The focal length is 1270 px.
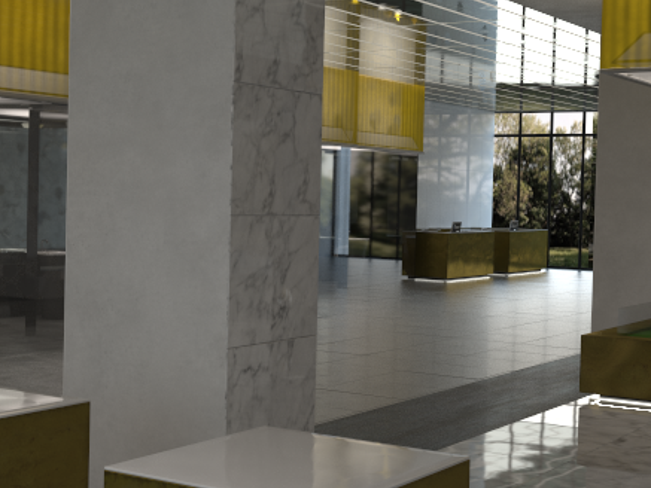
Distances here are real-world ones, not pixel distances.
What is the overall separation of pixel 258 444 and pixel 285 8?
14.0ft

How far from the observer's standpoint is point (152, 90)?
982 centimetres

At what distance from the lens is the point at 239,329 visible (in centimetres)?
967

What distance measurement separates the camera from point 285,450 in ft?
22.5

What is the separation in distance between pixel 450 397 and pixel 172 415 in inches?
286

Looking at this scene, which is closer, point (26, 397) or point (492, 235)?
point (26, 397)

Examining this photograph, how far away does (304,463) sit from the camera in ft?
21.5

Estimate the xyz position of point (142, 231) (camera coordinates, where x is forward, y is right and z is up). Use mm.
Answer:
(9902, -1449, 100)

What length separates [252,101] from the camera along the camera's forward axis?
9704 mm

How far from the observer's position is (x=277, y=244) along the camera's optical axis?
10117 mm

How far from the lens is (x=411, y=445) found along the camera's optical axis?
1321 cm

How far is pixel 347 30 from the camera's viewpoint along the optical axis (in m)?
26.1

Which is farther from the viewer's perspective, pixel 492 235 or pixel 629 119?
pixel 492 235

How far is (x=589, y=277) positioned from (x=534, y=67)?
12.9 m

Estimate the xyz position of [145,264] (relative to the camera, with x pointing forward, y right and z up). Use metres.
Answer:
(9.89, -1.42, -0.16)

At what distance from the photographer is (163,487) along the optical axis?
6.06 m

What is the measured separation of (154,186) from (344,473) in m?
4.08

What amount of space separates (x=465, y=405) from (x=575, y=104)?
3117 centimetres

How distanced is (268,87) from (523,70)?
24.8 metres

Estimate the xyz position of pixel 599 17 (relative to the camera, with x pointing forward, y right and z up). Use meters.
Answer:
(20.10, 4.13, 3.47)

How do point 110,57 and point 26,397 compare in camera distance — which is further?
point 110,57

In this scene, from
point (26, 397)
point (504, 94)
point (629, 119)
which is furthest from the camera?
point (504, 94)

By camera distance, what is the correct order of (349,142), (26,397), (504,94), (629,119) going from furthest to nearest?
(504,94), (349,142), (629,119), (26,397)
